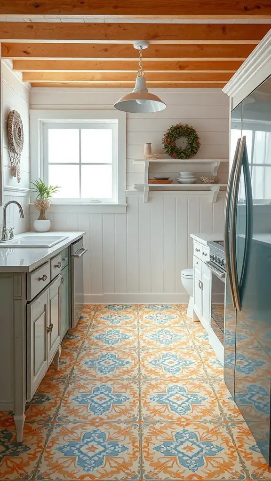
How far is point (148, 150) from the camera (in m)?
4.414
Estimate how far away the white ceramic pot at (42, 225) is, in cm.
437.9
